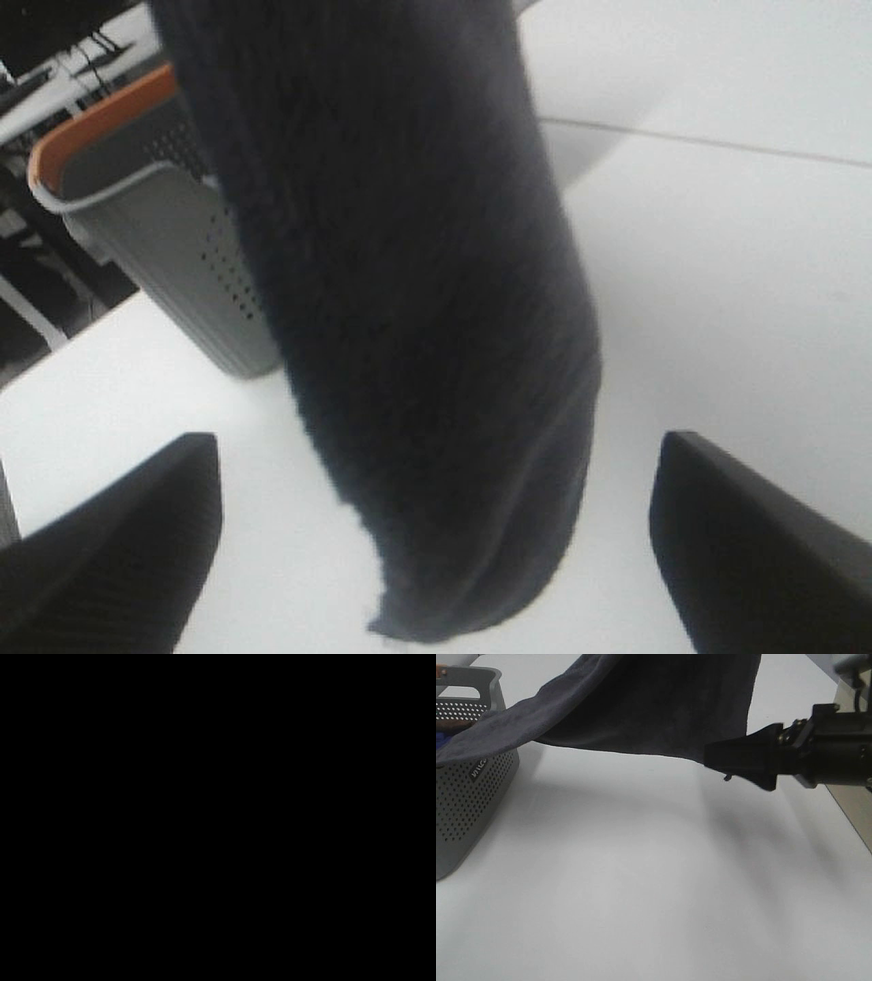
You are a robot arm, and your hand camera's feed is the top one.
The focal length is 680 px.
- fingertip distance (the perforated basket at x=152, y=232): 15 in
